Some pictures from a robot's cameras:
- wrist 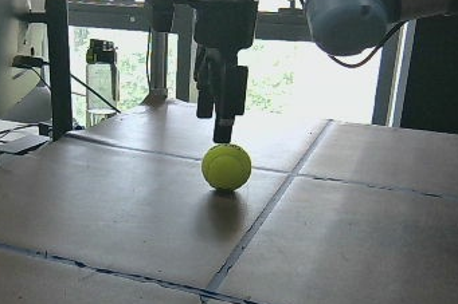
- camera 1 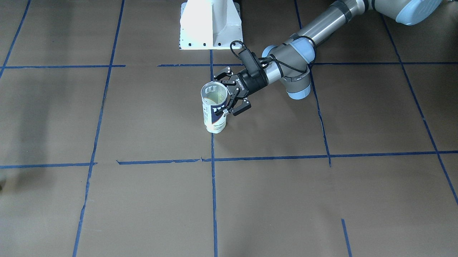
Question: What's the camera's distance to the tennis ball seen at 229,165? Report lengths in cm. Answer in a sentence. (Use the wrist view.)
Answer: It's about 81.7 centimetres away.

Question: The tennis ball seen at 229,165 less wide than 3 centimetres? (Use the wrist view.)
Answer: no

